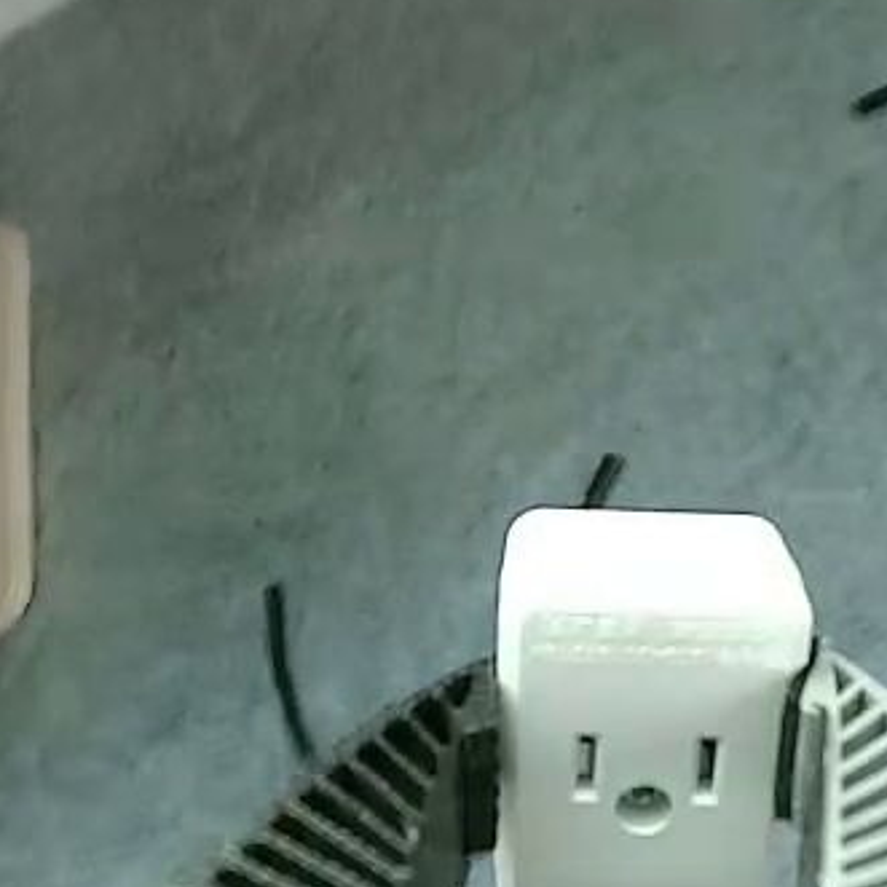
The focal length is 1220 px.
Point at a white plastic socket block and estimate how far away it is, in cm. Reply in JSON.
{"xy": [633, 757], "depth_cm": 12.4}
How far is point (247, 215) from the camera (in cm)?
37.8
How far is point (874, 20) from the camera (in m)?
0.308
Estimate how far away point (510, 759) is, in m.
0.126
